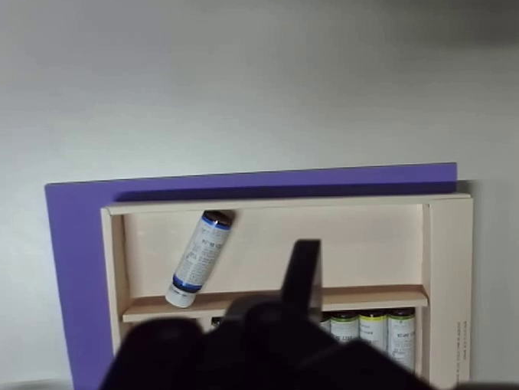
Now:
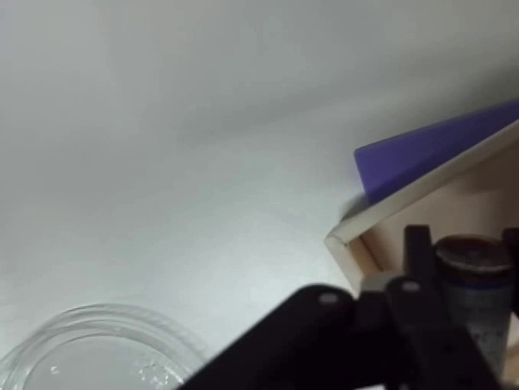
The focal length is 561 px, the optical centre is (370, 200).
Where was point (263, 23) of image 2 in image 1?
out of view
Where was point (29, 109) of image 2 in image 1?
out of view
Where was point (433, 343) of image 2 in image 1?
on the gripper
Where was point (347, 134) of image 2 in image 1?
[39, 182]
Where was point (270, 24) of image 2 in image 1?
[3, 115]
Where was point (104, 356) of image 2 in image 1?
out of view
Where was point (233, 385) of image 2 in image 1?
on the gripper
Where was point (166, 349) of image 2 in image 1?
out of view
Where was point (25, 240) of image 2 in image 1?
out of view
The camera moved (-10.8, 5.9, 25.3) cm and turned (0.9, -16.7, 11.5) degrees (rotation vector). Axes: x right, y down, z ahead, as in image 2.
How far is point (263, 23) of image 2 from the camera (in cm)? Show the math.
Same point in image 1: out of view, so can't triangulate
Depth by eye ≈ 23.4 cm
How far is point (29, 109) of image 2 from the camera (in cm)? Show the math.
Same point in image 1: out of view, so can't triangulate
Depth by eye ≈ 25.0 cm
